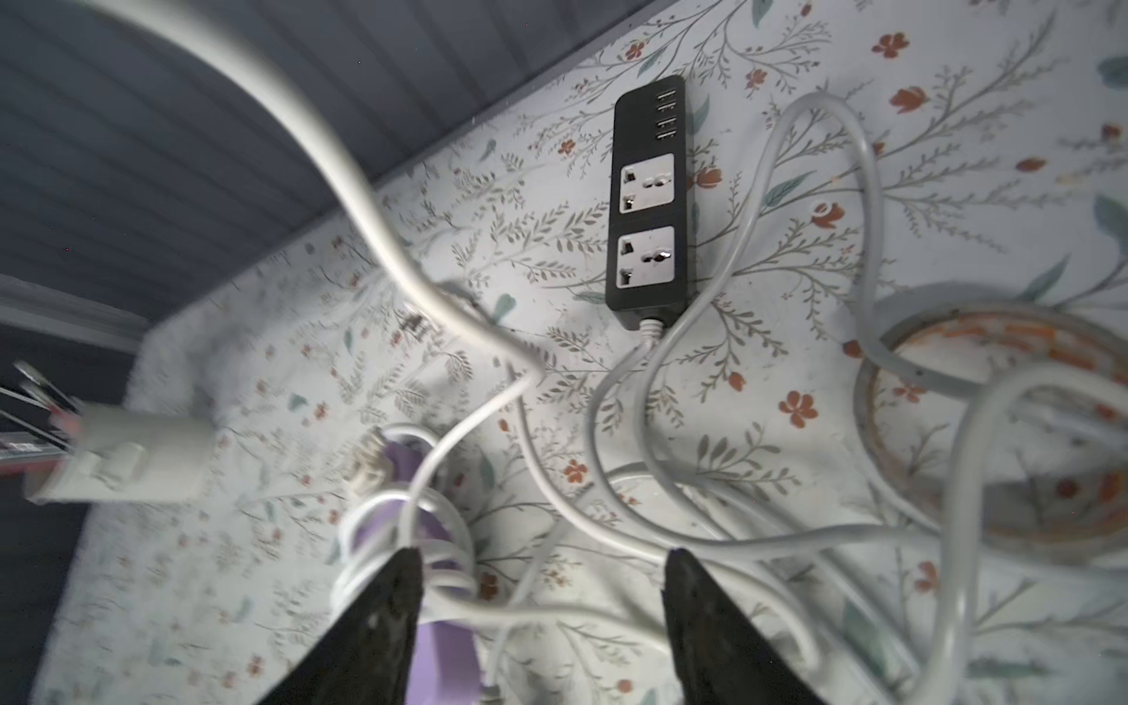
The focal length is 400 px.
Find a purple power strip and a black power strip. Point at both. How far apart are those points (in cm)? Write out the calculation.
Purple power strip: at (444, 681), depth ≈ 18.1 cm
Black power strip: at (648, 221), depth ≈ 24.1 cm
Gap in the image plane ≈ 24.0 cm
Depth gap = 24.1 − 18.1 = 6.0 cm
Distance = √(gap in the image plane² + depth gap²) = √(24.0² + 6.0²) = 24.7 cm
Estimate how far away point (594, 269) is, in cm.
28.6
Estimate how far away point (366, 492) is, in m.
0.249
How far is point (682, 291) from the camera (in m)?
0.219
